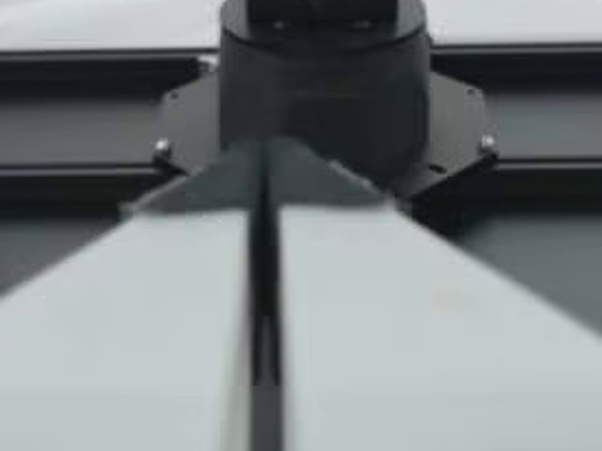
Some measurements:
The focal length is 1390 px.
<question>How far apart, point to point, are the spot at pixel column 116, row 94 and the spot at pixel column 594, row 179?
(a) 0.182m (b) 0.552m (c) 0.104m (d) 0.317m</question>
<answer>d</answer>
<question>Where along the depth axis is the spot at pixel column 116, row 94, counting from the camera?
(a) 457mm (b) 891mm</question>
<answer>b</answer>
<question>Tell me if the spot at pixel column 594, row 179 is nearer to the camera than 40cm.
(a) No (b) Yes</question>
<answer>a</answer>
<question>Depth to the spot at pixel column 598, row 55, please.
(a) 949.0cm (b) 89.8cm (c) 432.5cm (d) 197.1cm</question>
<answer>b</answer>
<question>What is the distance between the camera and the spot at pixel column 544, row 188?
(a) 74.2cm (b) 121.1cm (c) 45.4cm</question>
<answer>a</answer>
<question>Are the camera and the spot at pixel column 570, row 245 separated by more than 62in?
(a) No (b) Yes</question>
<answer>a</answer>
